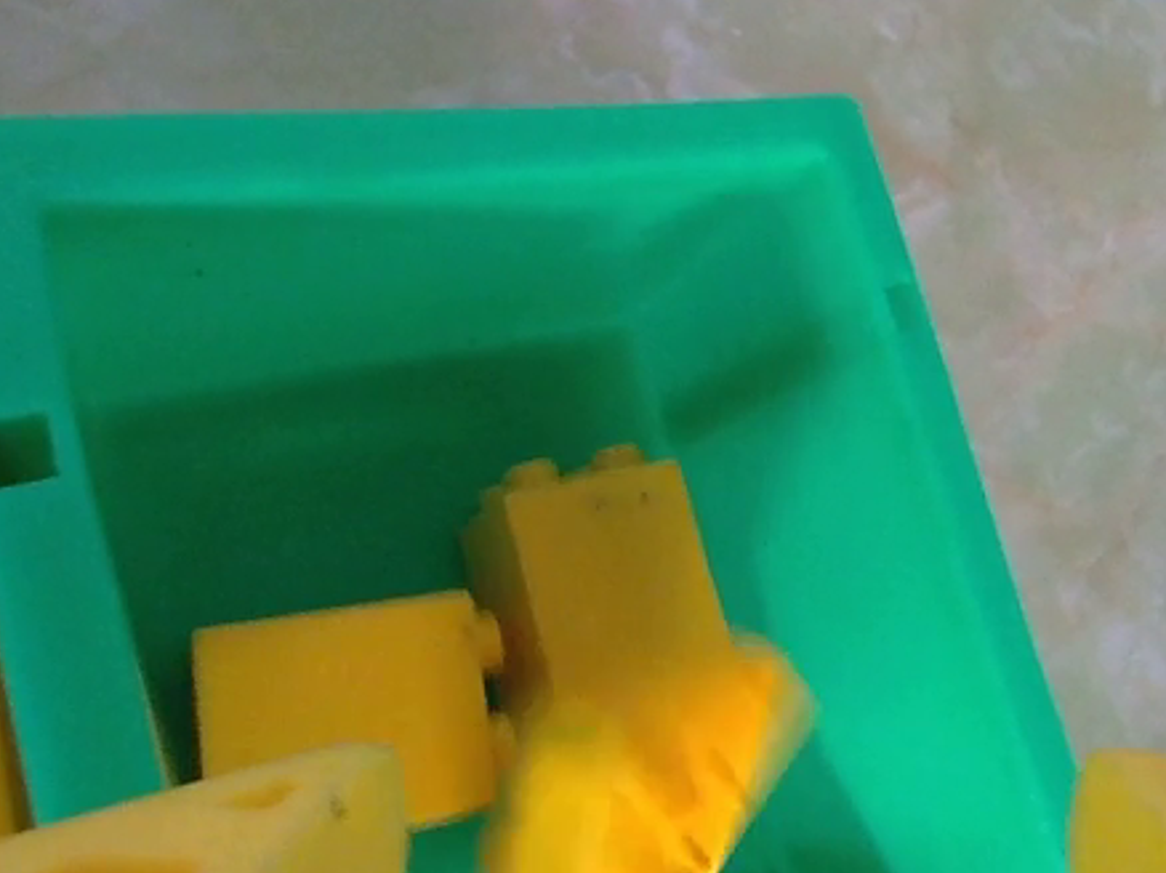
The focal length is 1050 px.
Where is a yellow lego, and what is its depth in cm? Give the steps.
Location: (379, 672)
Endpoints: (201, 725), (485, 704)
Span in the image = √((485 - 201)² + (725 - 704)²) = 285 px
True span ≈ 3.8 cm
Distance from the camera = focal length × true span / span in the image = 1050 × 3.8 / 285 = 14.0 cm
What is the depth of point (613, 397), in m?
0.214
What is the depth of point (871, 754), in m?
0.172
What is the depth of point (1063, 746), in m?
0.148
